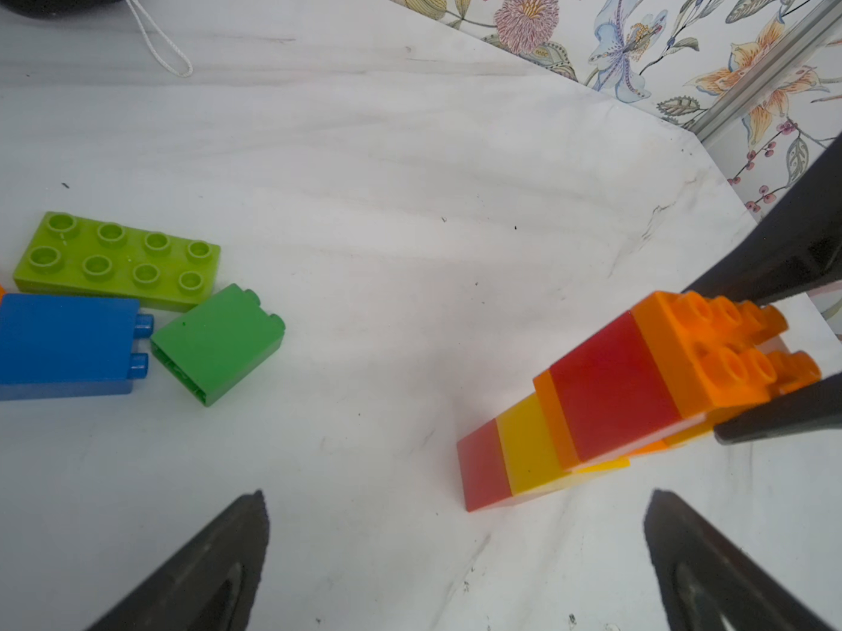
1. From the camera's view, which way, right or left, would the blue brick at (57, 351) need to slide to meet the gripper?
right
2. Which way, right or left, would I slide the gripper in a photo edit to move it away from the blue brick at (57, 351)?
right
3. In a right-to-left scan of the image, is the green brick at (86, 256) met before or after the midpoint?
after
